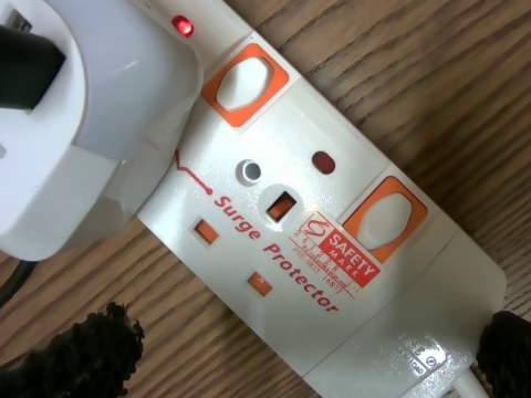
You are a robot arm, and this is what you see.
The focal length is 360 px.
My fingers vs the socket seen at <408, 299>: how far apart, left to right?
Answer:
26 millimeters to the right.
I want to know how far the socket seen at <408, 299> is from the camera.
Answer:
99 millimeters.
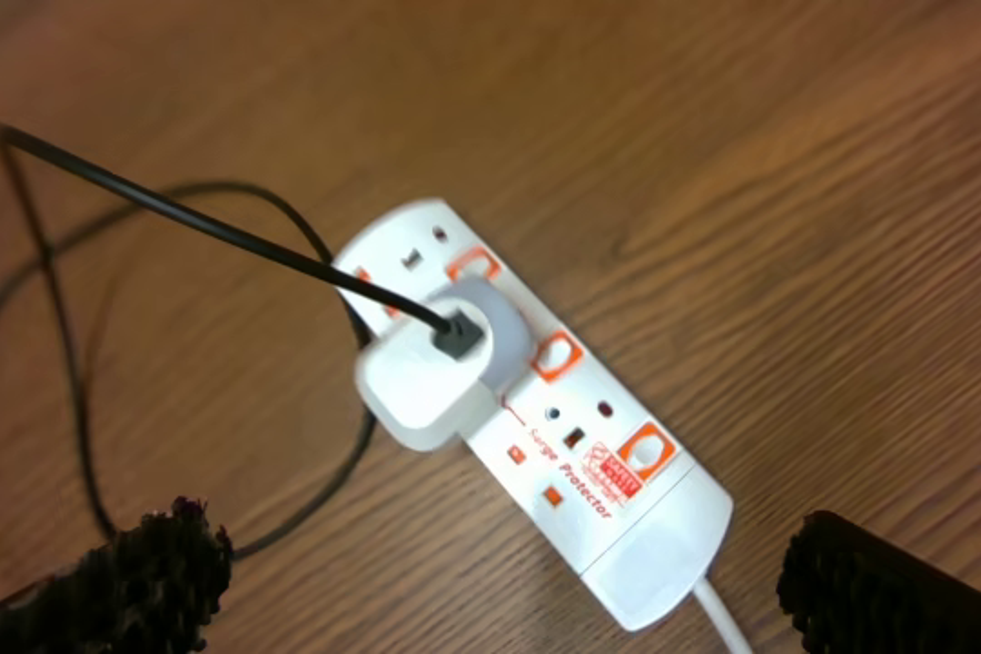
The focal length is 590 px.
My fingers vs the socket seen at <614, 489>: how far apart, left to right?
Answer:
39 millimeters to the right.
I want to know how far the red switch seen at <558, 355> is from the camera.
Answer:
251 millimeters.
